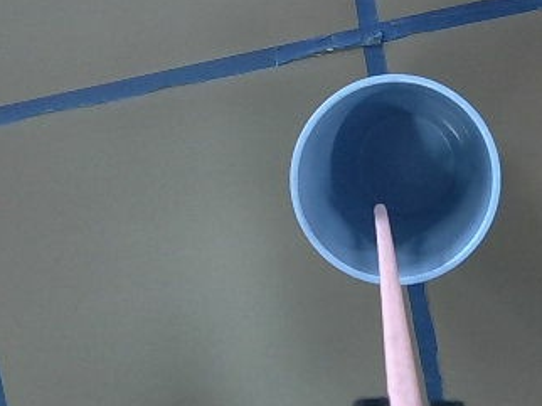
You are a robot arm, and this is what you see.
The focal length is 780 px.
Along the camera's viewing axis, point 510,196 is 38 cm out.
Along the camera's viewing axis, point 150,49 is 41 cm out.
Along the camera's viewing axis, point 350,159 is 38 cm out.
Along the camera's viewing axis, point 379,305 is 40 cm out.
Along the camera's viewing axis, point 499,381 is 39 cm out.
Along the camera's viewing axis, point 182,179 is 42 cm out.
